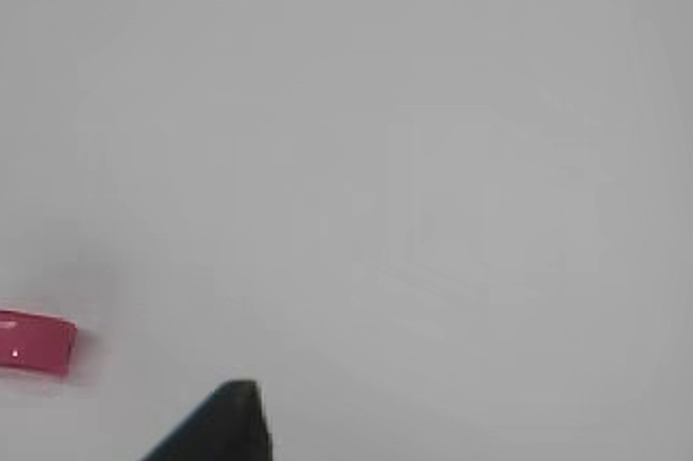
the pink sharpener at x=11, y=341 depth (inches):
13.9
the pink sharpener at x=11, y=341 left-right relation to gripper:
left
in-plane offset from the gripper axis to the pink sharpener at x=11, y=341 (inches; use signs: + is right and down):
[-6.0, 4.7]
